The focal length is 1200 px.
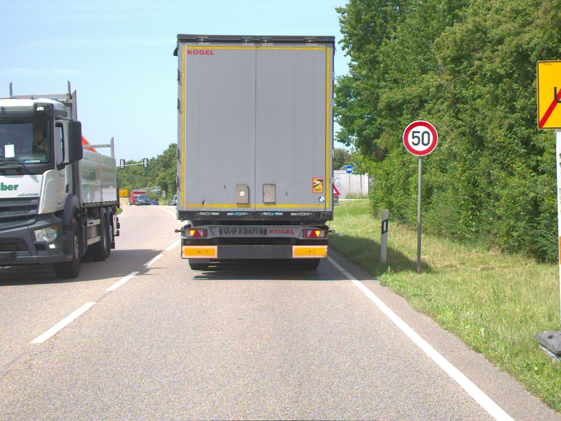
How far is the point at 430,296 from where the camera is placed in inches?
637

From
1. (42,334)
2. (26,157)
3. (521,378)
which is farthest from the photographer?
(26,157)

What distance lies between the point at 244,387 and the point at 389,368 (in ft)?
5.19

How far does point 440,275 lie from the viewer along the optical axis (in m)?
19.4

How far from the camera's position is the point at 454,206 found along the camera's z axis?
102 feet

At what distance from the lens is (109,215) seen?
2576 cm

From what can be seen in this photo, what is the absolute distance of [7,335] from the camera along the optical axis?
503 inches

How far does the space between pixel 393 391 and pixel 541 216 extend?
1278 cm

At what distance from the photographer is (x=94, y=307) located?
1519 centimetres

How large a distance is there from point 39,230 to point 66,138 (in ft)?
7.10

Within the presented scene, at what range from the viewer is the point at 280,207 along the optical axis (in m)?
18.9

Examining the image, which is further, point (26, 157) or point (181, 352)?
point (26, 157)

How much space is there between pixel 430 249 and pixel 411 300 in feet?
34.2

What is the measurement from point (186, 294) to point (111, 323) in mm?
3593

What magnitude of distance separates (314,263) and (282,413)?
1311cm

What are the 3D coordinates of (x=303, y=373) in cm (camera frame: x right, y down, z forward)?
(19, 133, 991)

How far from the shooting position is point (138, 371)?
10.1 metres

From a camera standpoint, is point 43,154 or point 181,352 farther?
point 43,154

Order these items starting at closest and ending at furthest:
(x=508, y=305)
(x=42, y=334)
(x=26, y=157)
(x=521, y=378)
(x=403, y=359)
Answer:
1. (x=521, y=378)
2. (x=403, y=359)
3. (x=42, y=334)
4. (x=508, y=305)
5. (x=26, y=157)

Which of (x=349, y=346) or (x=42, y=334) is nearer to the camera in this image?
(x=349, y=346)

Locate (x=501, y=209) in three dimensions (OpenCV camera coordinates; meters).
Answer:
(4.74, -0.01, 25.76)

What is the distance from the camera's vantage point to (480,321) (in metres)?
13.1

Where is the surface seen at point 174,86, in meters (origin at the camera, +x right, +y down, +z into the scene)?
(-1.66, -1.91, 18.73)
